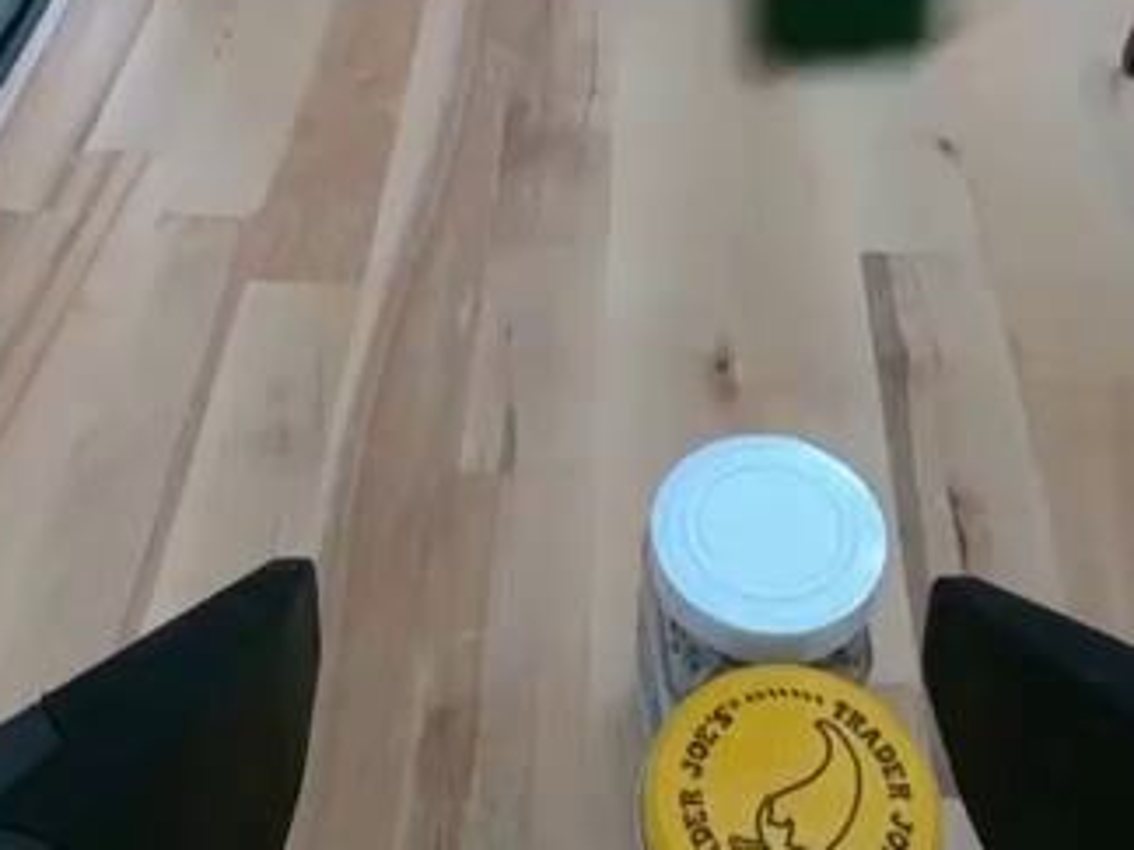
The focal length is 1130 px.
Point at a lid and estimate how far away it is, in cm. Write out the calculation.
Position in the image: (785, 778)
Endpoints: (642, 818), (936, 818)
Span in pixels = 936 - 642 = 294 px
Real span ≈ 4.7 cm
Distance = focal length × real span / span in pixels = 1130 × 4.7 / 294 = 18.1 cm
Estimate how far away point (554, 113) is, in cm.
46.5
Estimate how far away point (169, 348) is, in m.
0.401
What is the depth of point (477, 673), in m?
0.319
